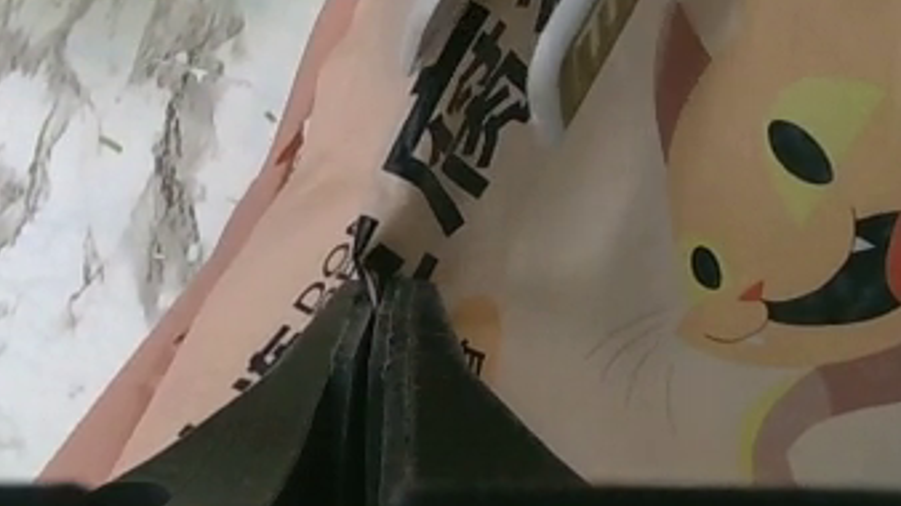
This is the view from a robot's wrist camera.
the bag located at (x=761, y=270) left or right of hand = right
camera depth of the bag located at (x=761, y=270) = 0.175 m
